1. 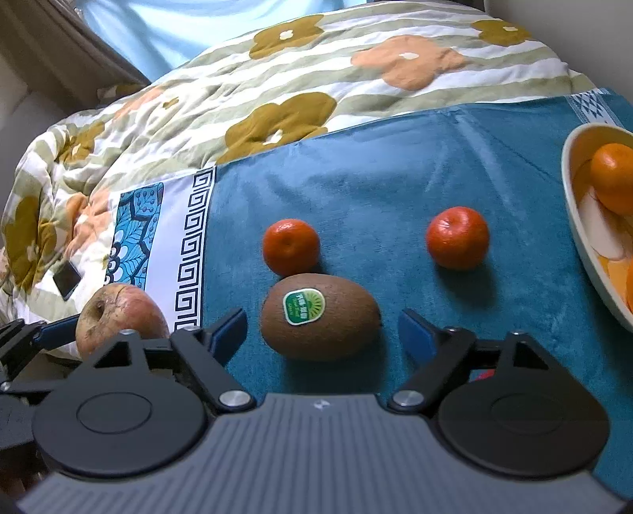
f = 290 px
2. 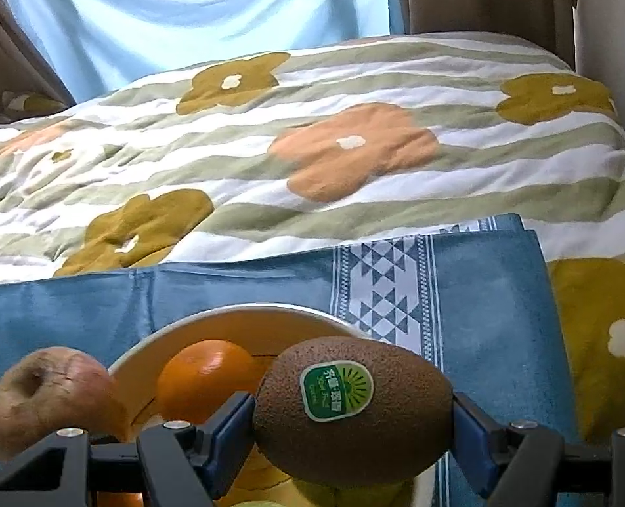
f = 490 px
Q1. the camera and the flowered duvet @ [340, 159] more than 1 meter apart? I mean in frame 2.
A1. No.

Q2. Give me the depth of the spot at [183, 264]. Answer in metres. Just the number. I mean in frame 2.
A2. 0.385

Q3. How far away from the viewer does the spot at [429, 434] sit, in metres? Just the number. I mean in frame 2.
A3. 0.117

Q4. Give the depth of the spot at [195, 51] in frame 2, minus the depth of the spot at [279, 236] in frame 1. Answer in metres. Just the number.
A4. 1.336

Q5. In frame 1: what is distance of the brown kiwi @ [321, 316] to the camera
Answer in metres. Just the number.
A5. 0.137

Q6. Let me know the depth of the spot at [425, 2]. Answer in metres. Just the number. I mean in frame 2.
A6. 1.218

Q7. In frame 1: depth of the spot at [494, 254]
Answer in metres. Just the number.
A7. 0.168

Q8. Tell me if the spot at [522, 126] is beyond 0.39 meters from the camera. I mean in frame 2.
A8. Yes.

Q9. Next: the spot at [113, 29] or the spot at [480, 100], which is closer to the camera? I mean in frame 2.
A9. spot at [480, 100]

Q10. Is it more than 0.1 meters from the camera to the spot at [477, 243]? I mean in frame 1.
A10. Yes.

